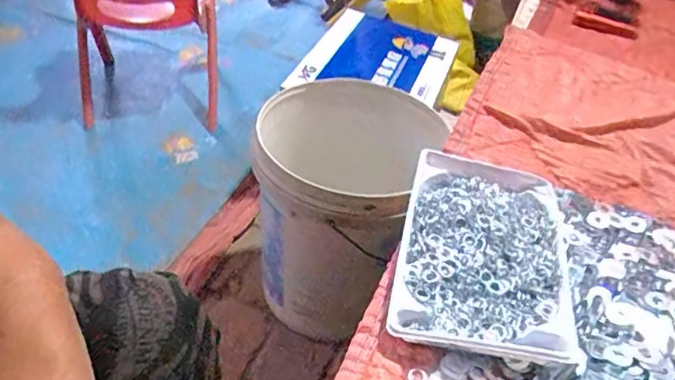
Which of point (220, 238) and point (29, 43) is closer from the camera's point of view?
point (220, 238)

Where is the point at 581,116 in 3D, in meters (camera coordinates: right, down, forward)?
(0.305, -0.092, 0.692)

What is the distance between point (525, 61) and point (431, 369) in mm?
445

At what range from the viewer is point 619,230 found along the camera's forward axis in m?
0.572

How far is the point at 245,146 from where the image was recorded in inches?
46.46

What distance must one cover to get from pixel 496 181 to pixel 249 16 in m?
1.085

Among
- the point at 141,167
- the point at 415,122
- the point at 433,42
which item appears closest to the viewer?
the point at 415,122

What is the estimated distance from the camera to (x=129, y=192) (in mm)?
1138

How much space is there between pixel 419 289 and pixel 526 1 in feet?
1.773

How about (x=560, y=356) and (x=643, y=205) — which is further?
(x=643, y=205)

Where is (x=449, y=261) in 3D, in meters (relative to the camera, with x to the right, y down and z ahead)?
(0.102, 0.065, 0.506)

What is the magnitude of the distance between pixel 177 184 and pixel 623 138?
84.8cm

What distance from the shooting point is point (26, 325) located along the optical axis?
1.097ft

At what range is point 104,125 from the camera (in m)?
1.197

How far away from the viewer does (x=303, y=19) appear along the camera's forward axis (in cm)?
149.9

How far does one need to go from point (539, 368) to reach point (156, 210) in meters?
0.866

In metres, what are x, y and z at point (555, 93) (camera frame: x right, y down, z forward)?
(0.283, -0.125, 0.718)

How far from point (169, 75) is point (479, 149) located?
88.9 centimetres

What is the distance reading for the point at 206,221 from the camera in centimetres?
110.5

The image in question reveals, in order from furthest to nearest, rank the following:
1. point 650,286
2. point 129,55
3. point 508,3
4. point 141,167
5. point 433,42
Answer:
point 129,55 → point 141,167 → point 433,42 → point 508,3 → point 650,286

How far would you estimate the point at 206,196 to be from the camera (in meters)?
1.141

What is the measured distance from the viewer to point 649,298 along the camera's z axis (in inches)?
19.18

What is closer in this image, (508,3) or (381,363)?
(381,363)
